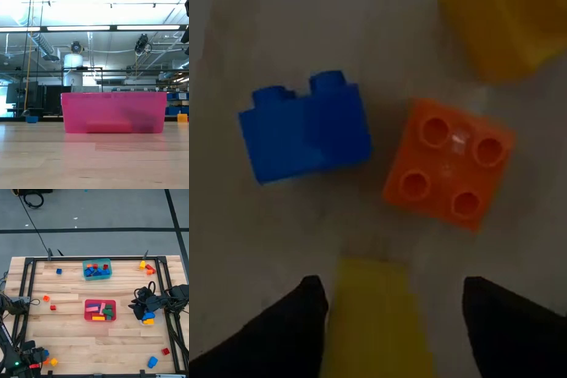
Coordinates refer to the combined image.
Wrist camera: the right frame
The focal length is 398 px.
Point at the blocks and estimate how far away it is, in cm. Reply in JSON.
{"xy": [305, 127], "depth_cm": 9.9}
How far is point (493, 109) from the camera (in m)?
0.129
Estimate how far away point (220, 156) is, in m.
0.134
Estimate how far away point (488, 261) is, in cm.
14.3
